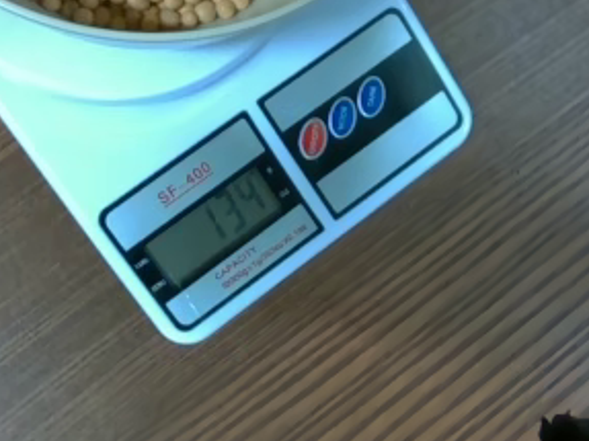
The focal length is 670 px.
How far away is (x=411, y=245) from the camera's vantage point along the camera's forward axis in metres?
0.285

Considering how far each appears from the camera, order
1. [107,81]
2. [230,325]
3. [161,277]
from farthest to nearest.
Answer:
1. [230,325]
2. [161,277]
3. [107,81]

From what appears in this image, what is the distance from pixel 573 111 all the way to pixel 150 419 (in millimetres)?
224

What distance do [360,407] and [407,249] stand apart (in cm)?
6.9

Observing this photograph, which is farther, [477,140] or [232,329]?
[477,140]

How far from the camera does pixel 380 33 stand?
26.0cm

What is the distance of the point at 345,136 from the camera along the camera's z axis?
0.855ft

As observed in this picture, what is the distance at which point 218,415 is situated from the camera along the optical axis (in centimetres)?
26.7

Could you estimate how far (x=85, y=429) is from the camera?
0.256m

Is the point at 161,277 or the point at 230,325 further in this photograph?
the point at 230,325

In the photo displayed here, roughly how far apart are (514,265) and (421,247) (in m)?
0.043

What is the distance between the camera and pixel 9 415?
9.84 inches

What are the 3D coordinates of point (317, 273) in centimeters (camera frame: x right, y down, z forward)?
(0.9, 2.2, 27.6)

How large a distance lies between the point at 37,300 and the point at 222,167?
0.089 meters

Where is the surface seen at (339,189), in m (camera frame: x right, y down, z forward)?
(0.017, -0.012, 0.262)

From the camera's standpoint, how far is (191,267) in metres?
0.249

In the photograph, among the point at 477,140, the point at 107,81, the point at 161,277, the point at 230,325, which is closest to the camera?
the point at 107,81

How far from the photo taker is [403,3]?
0.862 feet

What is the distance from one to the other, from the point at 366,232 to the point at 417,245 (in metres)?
0.023

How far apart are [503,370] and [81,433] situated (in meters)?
0.178

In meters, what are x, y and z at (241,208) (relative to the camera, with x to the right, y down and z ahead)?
(-0.021, -0.005, 0.252)

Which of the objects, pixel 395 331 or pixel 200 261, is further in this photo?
pixel 395 331

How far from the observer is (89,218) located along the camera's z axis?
23.6 cm
